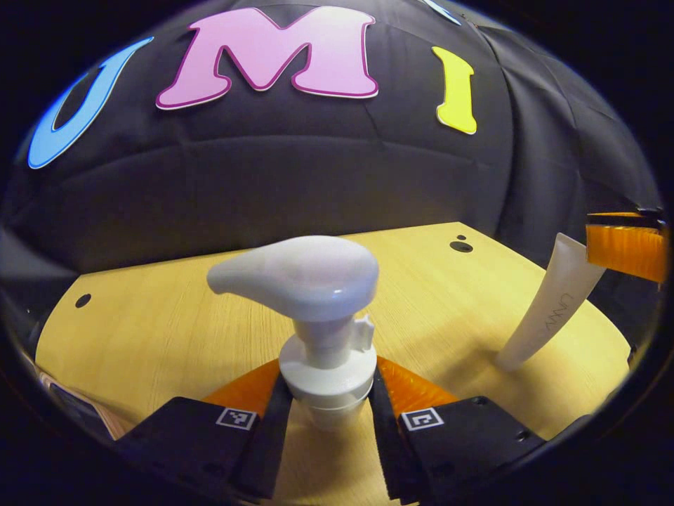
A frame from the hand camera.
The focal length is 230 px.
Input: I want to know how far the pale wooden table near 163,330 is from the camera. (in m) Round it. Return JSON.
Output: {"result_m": 0.23}
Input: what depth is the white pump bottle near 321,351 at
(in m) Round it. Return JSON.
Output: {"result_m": 0.08}
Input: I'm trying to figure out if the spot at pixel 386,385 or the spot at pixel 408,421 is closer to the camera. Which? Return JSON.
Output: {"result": "spot at pixel 408,421"}
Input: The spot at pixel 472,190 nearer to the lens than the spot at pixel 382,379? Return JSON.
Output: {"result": false}
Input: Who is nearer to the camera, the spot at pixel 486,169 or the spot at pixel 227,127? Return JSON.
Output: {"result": "spot at pixel 227,127"}
